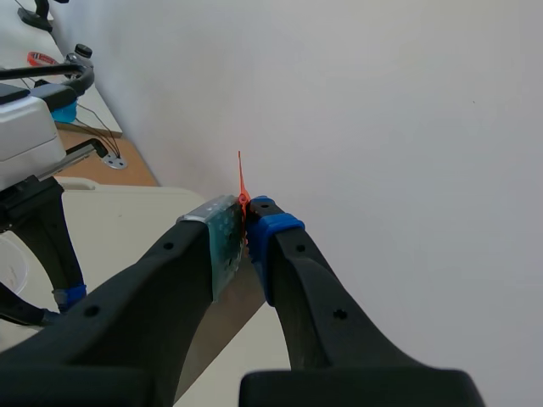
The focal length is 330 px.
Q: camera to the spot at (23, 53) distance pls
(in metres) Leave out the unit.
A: 1.073
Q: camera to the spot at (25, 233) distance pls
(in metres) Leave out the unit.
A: 0.177
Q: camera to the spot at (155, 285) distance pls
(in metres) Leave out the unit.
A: 0.075
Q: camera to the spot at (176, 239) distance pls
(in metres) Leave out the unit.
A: 0.092
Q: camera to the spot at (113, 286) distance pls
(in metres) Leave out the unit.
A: 0.070
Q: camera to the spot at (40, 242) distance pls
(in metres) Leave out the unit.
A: 0.181
